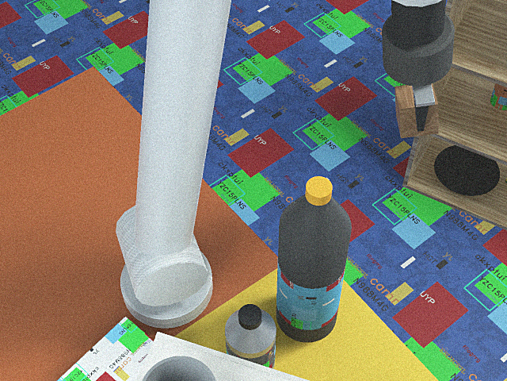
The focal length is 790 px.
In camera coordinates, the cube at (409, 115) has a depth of 101cm.
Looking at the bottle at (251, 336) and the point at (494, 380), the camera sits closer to the bottle at (251, 336).
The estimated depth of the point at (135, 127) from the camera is 136cm.
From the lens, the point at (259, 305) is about 115cm away.
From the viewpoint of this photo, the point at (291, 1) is 290cm away.
